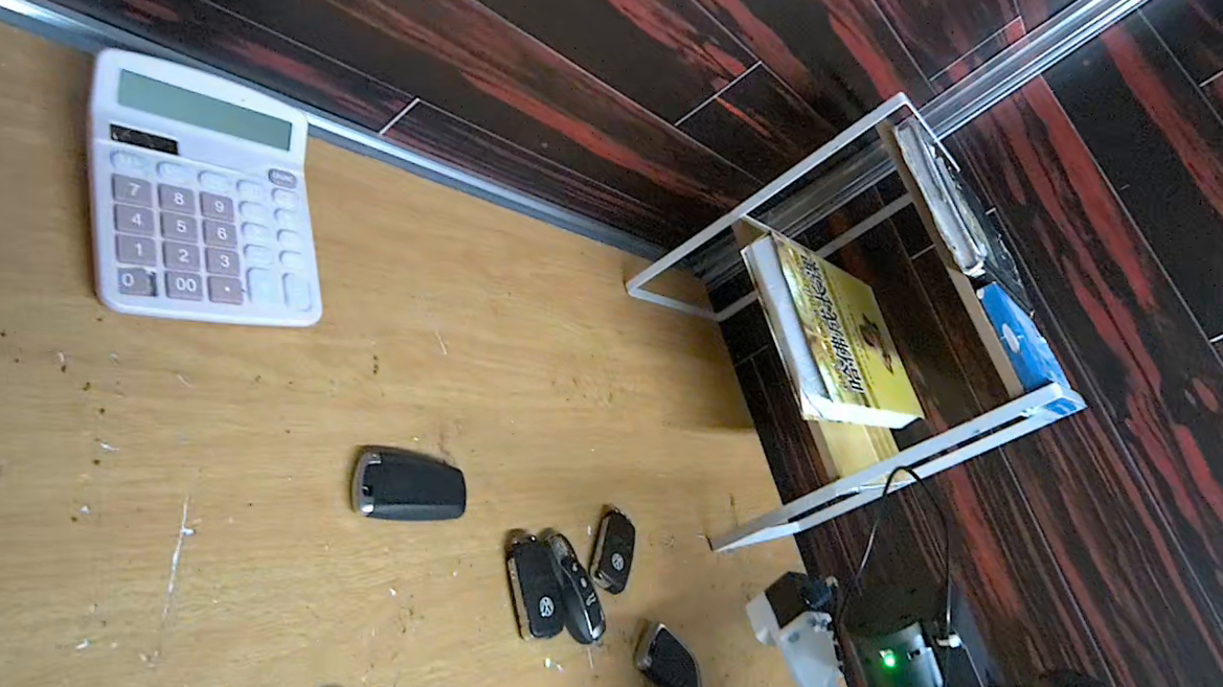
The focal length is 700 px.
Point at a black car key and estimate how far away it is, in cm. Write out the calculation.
Position in the image: (616, 532)
Edges: (608, 592), (618, 510)
Size in pixels = sqrt((618 - 608)^2 + (592 - 510)^2) = 83 px
Actual size: about 6.5 cm
Depth = focal length * actual size / size in pixels = 700 * 6.5 / 83 = 54.8 cm
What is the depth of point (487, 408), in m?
0.567
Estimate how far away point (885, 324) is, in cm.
88.5
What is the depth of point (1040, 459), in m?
0.768
